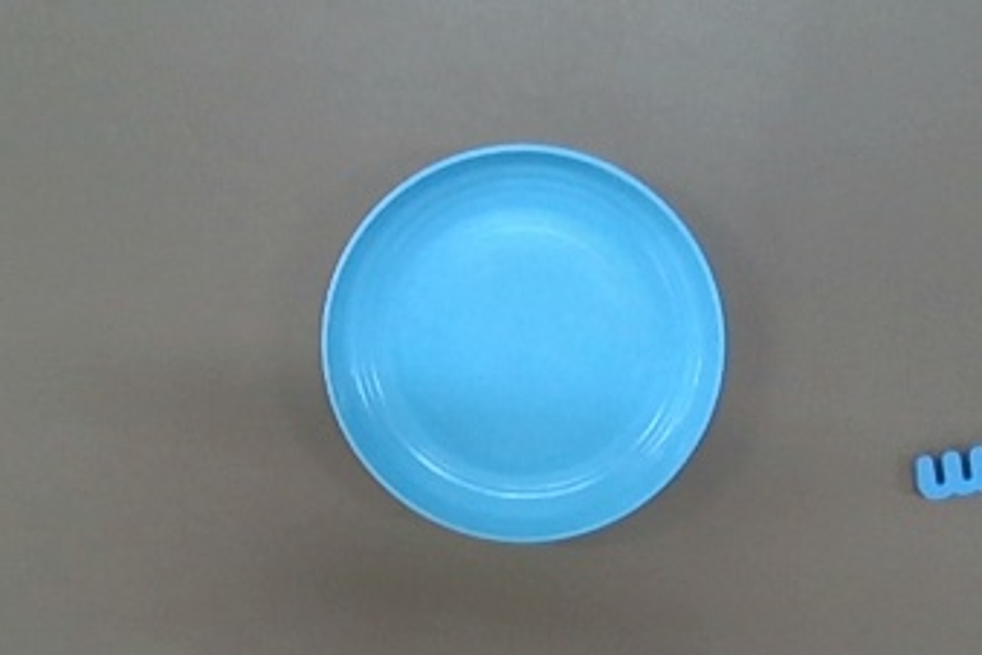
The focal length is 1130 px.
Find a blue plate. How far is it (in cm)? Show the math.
Location: (525, 308)
Edge pixels: (322, 343), (722, 343)
Size in pixels = 722 - 322 = 400 px
Real size ≈ 19.7 cm
Depth = focal length × real size / size in pixels = 1130 × 19.7 / 400 = 55.7 cm
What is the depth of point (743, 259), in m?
0.560
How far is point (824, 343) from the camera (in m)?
0.569
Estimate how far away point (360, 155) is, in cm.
55.7
